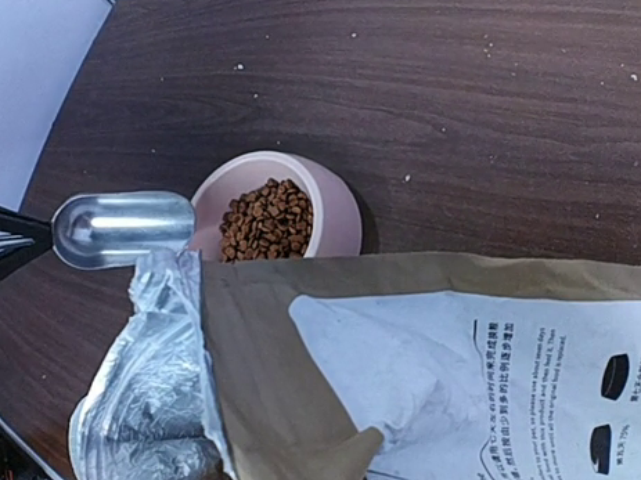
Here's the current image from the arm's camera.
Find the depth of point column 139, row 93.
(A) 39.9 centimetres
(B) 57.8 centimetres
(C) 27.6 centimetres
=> (B)
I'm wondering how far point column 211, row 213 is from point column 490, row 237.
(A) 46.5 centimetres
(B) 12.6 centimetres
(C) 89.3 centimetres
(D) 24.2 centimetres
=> (D)
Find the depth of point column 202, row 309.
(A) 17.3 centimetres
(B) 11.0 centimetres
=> (B)
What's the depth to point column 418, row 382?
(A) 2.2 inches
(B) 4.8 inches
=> (B)
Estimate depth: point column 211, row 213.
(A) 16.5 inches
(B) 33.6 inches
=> (A)
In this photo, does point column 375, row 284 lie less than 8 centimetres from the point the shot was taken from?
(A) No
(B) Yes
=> (A)
